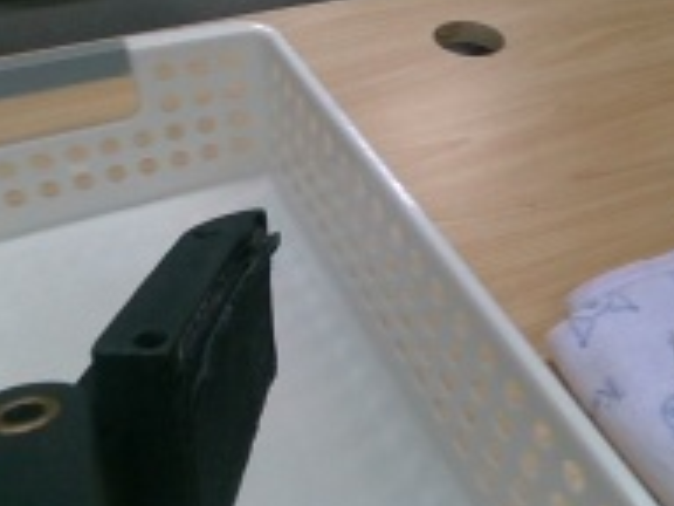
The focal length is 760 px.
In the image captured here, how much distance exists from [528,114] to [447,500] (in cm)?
25.8

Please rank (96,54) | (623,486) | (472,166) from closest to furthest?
(623,486) < (96,54) < (472,166)

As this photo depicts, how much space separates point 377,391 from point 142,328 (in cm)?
23.4

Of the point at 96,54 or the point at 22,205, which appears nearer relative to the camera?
the point at 96,54

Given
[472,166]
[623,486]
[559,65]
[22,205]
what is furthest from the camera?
[559,65]

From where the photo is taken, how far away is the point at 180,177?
0.377 metres

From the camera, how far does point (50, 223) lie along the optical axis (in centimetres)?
36.4

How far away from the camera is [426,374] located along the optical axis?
274mm

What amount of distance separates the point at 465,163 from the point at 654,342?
15.9 cm

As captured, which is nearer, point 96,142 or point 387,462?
point 387,462

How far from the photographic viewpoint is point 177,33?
0.343 metres

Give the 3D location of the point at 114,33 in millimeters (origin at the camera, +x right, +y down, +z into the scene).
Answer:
(-465, -463, 1625)

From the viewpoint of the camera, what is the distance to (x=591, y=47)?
507mm

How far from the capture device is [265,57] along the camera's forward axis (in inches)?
13.83

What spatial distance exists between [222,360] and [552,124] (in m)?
0.393

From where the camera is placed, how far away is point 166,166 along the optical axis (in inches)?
14.62

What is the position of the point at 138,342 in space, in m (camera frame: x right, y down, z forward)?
(-0.018, 0.008, 0.073)

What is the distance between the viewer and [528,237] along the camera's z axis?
369 mm

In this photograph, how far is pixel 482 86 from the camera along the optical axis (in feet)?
1.533

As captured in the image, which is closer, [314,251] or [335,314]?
[335,314]

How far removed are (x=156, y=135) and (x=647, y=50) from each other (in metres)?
0.343

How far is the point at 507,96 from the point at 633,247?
13.9cm

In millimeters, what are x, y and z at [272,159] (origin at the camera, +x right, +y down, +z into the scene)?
(-32, -47, 383)
